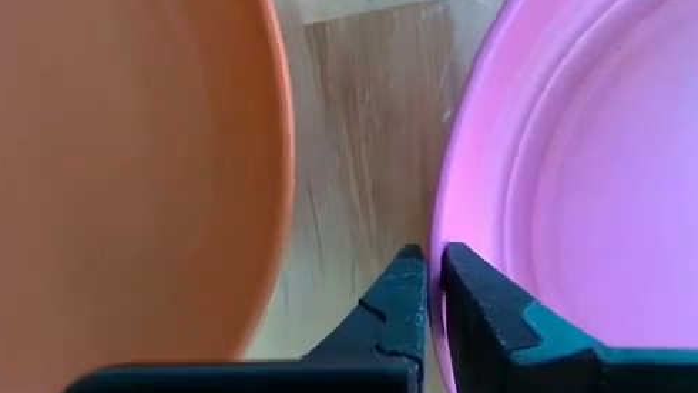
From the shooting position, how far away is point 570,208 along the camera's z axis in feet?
0.410

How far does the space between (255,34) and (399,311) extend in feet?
0.257

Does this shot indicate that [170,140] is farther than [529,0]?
Yes

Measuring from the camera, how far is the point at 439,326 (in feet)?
0.315

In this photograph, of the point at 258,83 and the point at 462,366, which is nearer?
the point at 462,366

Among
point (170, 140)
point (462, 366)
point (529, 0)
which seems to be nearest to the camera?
point (462, 366)

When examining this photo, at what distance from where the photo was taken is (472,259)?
0.094 meters

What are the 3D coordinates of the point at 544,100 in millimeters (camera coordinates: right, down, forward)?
(51, -25, 117)

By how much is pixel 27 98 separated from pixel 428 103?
10.4 cm

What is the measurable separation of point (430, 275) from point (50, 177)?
105mm

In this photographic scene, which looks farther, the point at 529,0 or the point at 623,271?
the point at 623,271

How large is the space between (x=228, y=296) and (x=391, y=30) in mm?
84

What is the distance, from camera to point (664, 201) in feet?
0.407

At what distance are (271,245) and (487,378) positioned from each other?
0.237 ft

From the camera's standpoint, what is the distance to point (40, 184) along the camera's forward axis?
131 mm

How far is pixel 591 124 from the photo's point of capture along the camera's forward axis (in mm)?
119

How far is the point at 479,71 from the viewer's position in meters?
0.105

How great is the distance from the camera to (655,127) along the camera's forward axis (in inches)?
4.69

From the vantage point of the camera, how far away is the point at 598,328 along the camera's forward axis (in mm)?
132

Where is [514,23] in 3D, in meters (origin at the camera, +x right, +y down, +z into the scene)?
(0.039, -0.041, 0.105)

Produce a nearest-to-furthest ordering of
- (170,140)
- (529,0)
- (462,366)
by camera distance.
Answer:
(462,366)
(529,0)
(170,140)

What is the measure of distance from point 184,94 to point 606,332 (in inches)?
5.37

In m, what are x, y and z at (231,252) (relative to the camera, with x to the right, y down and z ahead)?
(-0.031, 0.015, 0.129)
